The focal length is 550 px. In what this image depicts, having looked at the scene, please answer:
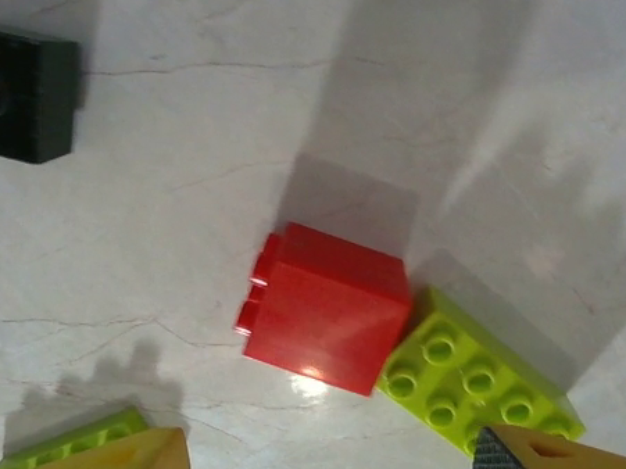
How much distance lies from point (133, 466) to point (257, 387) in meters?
0.119

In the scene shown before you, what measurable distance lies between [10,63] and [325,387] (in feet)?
0.444

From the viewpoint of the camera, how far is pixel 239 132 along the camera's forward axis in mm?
162

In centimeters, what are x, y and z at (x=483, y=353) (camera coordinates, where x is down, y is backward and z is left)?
(3.5, -15.9, -5.1)

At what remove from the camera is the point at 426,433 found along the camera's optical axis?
19.2 cm

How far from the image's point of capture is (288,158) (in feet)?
0.537

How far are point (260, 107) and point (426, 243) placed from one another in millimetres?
65

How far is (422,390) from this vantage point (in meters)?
0.164

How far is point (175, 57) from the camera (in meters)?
0.157

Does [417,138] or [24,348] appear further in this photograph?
[24,348]

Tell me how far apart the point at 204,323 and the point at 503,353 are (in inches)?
3.84

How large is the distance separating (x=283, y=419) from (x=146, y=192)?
0.093 metres

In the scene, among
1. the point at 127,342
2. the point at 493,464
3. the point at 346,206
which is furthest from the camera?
the point at 127,342

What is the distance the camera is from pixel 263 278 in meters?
0.146

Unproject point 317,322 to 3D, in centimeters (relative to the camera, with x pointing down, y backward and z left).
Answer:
(2.4, -14.6, -0.1)

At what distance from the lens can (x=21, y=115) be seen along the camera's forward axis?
0.143 metres

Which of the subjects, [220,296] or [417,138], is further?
[220,296]

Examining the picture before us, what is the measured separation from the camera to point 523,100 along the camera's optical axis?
153mm

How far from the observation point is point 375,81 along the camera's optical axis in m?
0.154

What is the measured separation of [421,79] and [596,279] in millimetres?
83

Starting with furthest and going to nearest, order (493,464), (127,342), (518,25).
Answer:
(127,342) > (518,25) > (493,464)

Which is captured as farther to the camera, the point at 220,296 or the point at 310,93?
the point at 220,296

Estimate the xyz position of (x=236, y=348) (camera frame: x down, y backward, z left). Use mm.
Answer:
(39, -187, 26)
